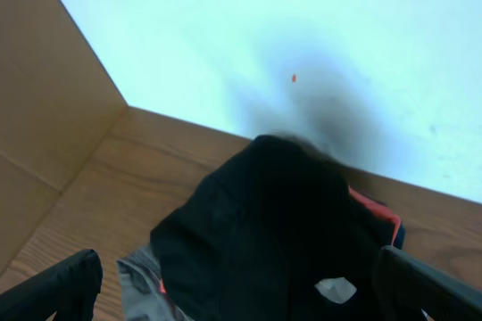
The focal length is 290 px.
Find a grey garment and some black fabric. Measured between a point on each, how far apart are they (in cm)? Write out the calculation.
Grey garment: at (149, 306), depth ~ 31.1 cm
Black fabric: at (270, 232), depth ~ 29.1 cm
Difference in the image plane ~ 15.4 cm
Depth difference = 31.1 - 29.1 = 2.0 cm
Straight-line distance = sqrt(difference in the image plane**2 + depth difference**2) = sqrt(15.4**2 + 2.0**2) = 15.5 cm
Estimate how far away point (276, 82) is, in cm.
39.7
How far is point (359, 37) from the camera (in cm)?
29.9
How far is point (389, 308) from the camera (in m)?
0.09
